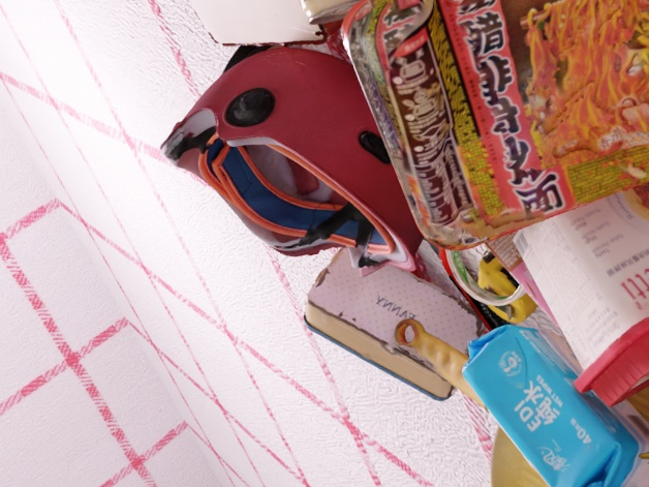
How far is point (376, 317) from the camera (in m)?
0.904
